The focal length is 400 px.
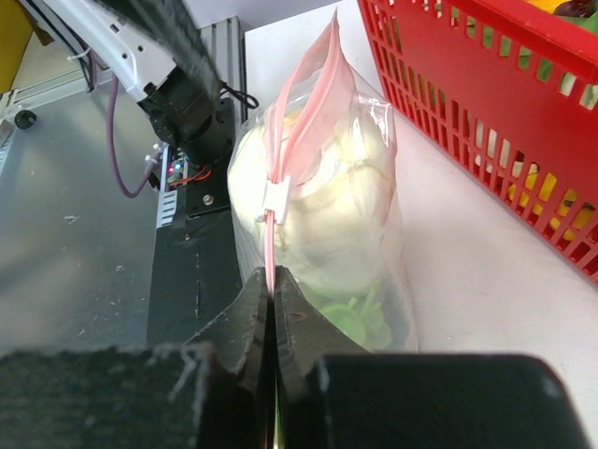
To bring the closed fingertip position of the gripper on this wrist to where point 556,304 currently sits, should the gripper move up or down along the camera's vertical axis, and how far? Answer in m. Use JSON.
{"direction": "down", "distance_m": 0.051}

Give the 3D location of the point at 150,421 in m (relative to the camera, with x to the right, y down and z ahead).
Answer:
(-0.011, 0.015, 0.029)

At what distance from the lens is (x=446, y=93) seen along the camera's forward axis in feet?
1.202

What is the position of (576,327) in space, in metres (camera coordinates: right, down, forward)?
(0.235, 0.088, 0.353)

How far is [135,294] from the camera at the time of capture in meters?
0.494

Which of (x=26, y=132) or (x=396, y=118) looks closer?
(x=396, y=118)

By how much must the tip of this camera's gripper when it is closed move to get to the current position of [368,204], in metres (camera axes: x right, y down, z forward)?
(0.037, -0.027, 0.011)

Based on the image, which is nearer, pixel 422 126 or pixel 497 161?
pixel 497 161

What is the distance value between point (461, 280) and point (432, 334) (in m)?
0.061

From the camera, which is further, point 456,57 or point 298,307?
point 456,57

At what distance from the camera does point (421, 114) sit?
446 millimetres

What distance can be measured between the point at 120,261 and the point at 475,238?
1.419 ft

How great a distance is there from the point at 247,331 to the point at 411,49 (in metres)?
0.354

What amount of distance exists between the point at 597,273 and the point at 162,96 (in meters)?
0.450

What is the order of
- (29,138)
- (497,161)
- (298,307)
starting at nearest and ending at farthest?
(298,307)
(497,161)
(29,138)

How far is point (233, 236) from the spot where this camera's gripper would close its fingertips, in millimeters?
351

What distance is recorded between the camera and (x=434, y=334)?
38.0 cm

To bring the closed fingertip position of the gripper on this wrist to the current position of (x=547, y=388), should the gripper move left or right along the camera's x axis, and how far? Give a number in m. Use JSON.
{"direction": "right", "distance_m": 0.030}

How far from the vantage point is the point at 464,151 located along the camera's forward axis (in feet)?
1.354

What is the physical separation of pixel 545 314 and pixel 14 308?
63.7cm

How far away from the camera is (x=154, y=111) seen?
468 millimetres

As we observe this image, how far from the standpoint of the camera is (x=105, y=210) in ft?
1.906

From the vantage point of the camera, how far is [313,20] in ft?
2.172

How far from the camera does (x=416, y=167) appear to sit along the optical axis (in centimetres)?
47.2

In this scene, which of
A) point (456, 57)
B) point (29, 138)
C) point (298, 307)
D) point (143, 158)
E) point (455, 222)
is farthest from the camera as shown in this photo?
point (29, 138)

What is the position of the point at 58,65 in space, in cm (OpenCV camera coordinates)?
(-150.8, -99.9, 242.9)

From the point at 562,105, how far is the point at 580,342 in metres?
0.211
